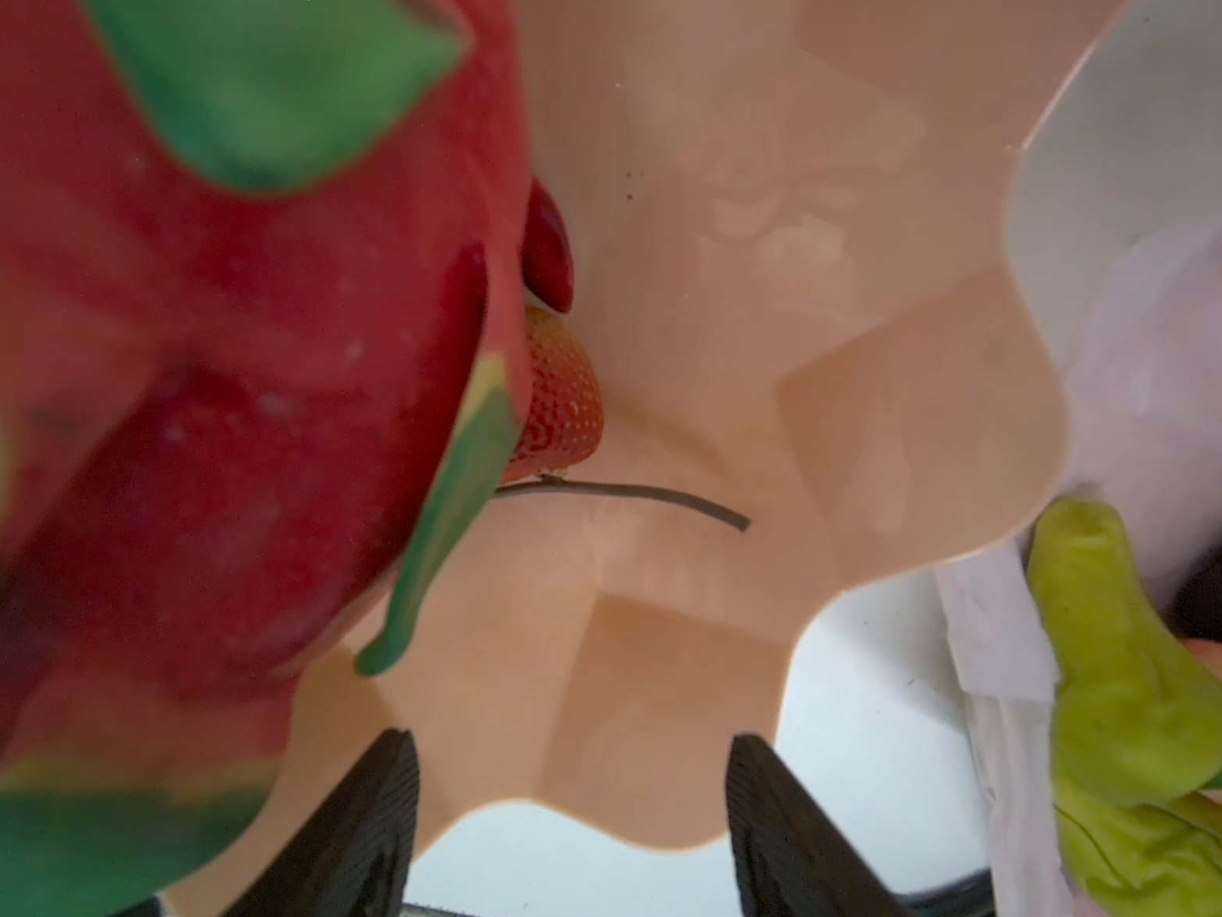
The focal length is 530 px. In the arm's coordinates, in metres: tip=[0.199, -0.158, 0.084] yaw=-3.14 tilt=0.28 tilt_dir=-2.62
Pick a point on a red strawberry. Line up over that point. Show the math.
Red strawberry: pixel (562, 431)
Spot straight below the gripper: (530, 609)
Error right in the picture ≈ 0.005 m
Error up in the picture ≈ 0.050 m
Picture right, in the arm's axes = (cos(yaw), sin(yaw)) = (cos(-3.14), sin(-3.14)) = (-1.000, -0.002)
Picture up, in the arm's axes = (-sin(yaw), cos(yaw)) = (0.002, -1.000)
Move = error right · picture right + error up · picture up = 0.005 · (-1.000, -0.002) + 0.050 · (0.002, -1.000) = (-0.005, -0.050) m
New position = tip + move = (0.199, -0.158) + (-0.005, -0.050) = (0.194, -0.208) m
Length of the move = √((-0.005)² + (-0.050)²) = 0.050 m
Lined up to begin with (within 0.02 m)? 0.050 ≥ 0.02, so no
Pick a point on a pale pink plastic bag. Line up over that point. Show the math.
Pale pink plastic bag: pixel (1194, 388)
Spot straight below the gripper: (530, 609)
Error right in the picture ≈ 0.249 m
Error up in the picture ≈ 0.041 m
Picture right, in the arm's axes = (cos(yaw), sin(yaw)) = (cos(-3.14), sin(-3.14)) = (-1.000, -0.002)
Picture up, in the arm's axes = (-sin(yaw), cos(yaw)) = (0.002, -1.000)
Move = error right · picture right + error up · picture up = 0.249 · (-1.000, -0.002) + 0.041 · (0.002, -1.000) = (-0.249, -0.041) m
New position = tip + move = (0.199, -0.158) + (-0.249, -0.041) = (-0.050, -0.199) m
Length of the move = √((-0.249)² + (-0.041)²) = 0.252 m
Lined up to begin with (within 0.02 m)? 0.252 ≥ 0.02, so no
